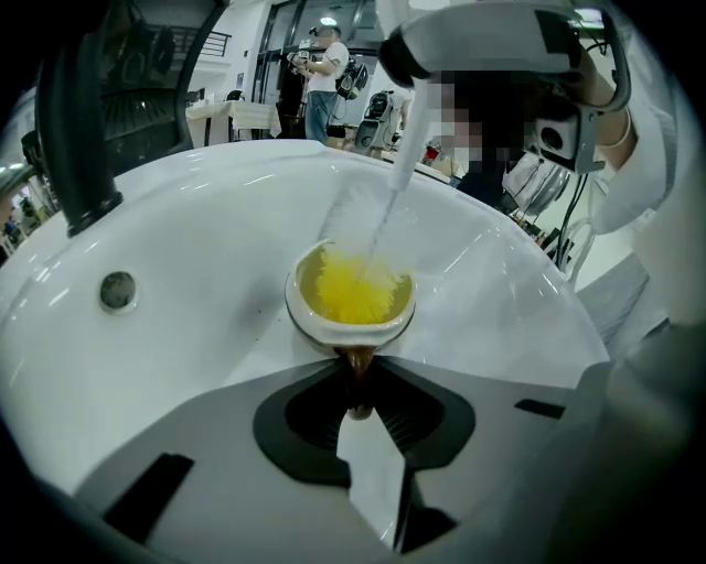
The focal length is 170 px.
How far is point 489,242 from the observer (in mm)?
190

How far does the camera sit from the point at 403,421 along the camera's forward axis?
0.069m

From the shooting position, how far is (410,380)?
0.222 feet

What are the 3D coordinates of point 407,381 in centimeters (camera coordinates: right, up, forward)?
(2.5, -4.7, 6.7)

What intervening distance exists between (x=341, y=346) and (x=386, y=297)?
1.83 inches

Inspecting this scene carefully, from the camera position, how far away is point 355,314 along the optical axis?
0.377ft

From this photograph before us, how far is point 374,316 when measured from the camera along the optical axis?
0.376ft

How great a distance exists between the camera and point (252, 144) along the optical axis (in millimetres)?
159

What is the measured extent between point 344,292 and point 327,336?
3.4cm

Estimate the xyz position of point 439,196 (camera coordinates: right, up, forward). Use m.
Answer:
(0.109, 0.104, 0.184)

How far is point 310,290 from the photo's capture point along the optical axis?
11.7cm

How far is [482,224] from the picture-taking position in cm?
19.0

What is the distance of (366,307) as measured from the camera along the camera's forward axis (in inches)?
4.56

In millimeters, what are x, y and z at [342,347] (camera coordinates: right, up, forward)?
(-6, -41, 95)
